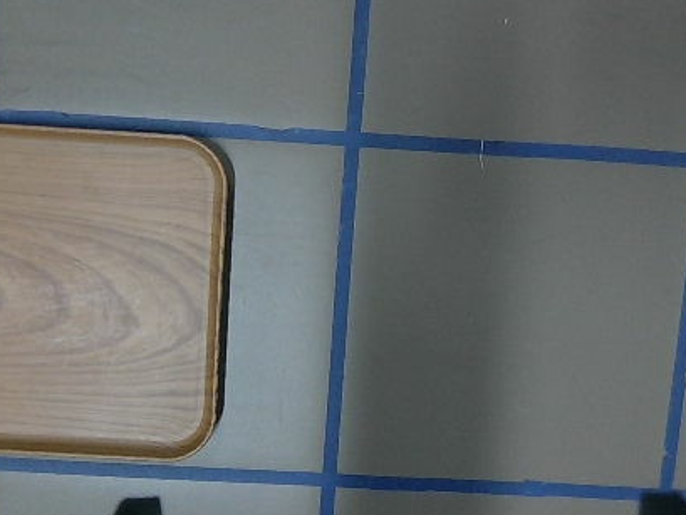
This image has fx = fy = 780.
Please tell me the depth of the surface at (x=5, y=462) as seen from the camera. about 0.543 meters
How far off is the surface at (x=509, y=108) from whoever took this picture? about 0.518 meters
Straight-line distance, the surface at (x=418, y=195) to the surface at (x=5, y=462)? about 0.341 meters
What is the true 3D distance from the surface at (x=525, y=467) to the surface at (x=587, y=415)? about 0.057 meters
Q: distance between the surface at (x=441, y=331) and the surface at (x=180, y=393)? about 0.185 meters
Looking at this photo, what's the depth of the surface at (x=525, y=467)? about 0.557 meters
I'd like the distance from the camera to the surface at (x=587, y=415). about 0.552 meters
